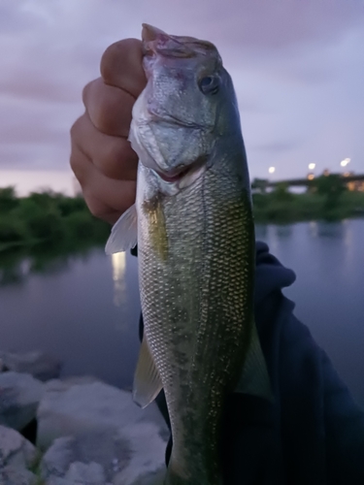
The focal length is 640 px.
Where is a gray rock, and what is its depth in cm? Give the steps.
Position in the image: (89, 411)
Opposite edges: (37, 412), (158, 411)
Apparent size = sqrt((158 - 37)^2 + (412 - 411)^2) = 121 px
Actual size ≈ 48.0 cm
Distance from the camera = focal length * actual size / apparent size = 640 * 48.0 / 121 = 253.9 cm
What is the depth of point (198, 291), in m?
0.84
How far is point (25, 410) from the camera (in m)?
2.72
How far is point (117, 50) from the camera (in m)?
0.87
